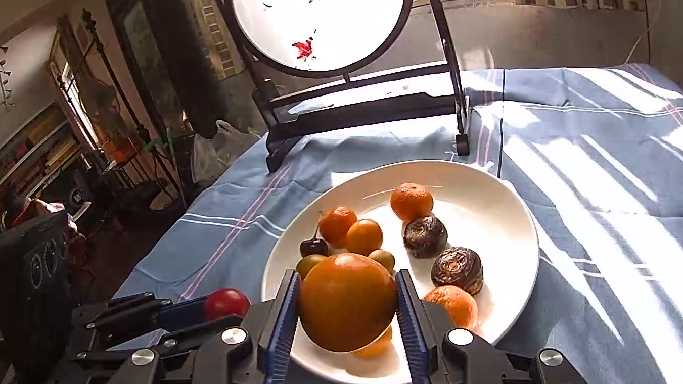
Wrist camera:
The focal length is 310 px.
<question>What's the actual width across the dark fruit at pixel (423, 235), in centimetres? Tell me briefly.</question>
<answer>The dark fruit at pixel (423, 235) measures 4 cm across.</answer>
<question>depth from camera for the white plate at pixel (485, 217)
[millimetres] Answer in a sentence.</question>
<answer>In this image, the depth of the white plate at pixel (485, 217) is roughly 286 mm.</answer>
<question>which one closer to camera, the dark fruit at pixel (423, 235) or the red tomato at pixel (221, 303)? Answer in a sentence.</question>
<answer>Looking at the dark fruit at pixel (423, 235) and the red tomato at pixel (221, 303), what sits nearer the lens is the red tomato.</answer>
